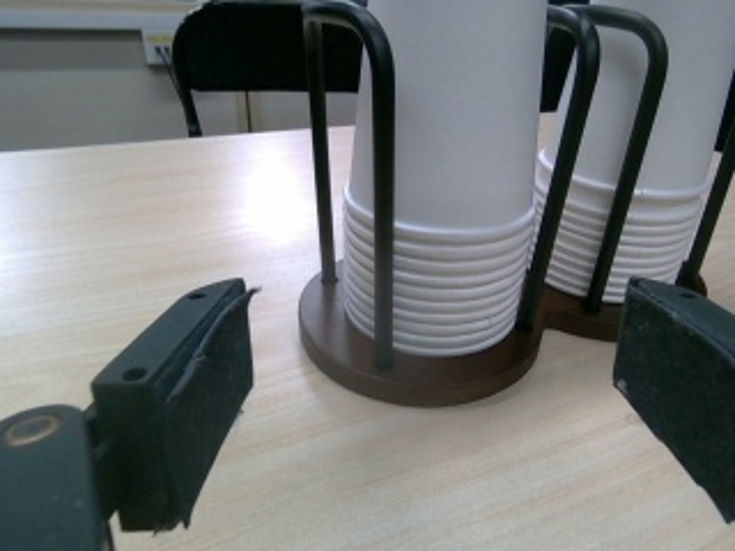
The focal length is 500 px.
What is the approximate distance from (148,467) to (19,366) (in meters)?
0.173

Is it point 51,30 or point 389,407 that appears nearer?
point 389,407

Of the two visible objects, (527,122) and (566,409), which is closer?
(527,122)

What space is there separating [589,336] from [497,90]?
12.6 centimetres

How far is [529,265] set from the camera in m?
0.207

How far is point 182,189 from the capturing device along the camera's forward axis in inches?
14.68

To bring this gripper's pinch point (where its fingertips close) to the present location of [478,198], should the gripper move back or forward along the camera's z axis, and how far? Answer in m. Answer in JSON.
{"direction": "forward", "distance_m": 0.050}

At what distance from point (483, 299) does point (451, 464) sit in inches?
2.34

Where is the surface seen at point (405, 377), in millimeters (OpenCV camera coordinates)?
(14, 38, 183)

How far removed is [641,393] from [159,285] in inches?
8.99

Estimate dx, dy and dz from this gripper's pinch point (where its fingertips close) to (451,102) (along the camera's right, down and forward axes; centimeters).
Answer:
(1.2, -6.0, 3.6)

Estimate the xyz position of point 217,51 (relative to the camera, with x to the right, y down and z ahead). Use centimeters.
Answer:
(-28.5, -42.5, 95.3)

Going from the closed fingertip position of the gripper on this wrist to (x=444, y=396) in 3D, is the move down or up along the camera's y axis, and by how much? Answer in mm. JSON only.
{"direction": "down", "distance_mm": 37}

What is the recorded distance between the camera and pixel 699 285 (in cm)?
24.6

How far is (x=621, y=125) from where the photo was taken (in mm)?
193

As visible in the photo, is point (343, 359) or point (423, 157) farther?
point (343, 359)

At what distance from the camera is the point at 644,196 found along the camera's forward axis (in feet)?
0.653

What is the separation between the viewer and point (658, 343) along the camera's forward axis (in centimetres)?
8.3

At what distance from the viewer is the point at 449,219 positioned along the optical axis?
0.165m

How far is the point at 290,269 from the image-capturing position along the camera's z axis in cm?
27.2

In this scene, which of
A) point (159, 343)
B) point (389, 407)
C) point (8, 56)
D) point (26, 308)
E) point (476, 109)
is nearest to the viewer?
point (159, 343)

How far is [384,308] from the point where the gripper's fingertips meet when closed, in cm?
6.2

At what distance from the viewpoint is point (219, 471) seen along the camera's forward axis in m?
0.160

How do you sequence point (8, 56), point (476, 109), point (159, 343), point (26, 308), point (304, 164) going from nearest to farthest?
point (159, 343)
point (476, 109)
point (26, 308)
point (304, 164)
point (8, 56)

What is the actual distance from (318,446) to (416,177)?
3.76 inches

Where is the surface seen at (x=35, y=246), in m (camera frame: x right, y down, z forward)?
(-0.188, -0.016, 0.288)
